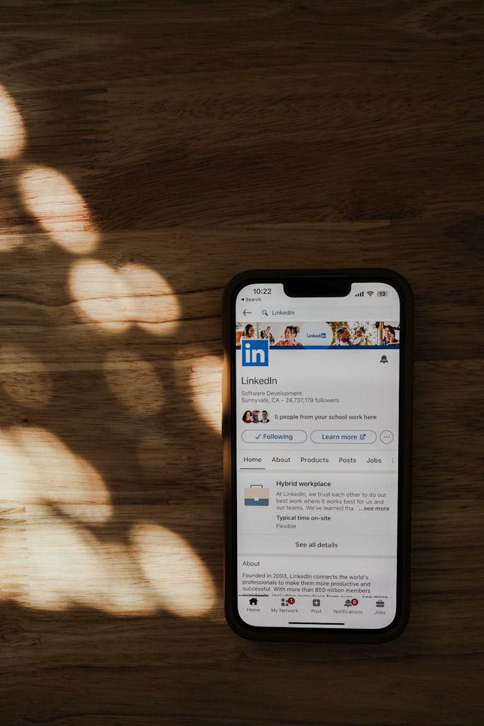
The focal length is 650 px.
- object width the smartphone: 7.4 cm
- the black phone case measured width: 7.5 cm
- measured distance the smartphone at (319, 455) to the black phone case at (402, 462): 3.3 cm
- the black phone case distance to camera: 26.1 cm
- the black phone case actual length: 14.9 cm
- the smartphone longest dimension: 14.8 cm
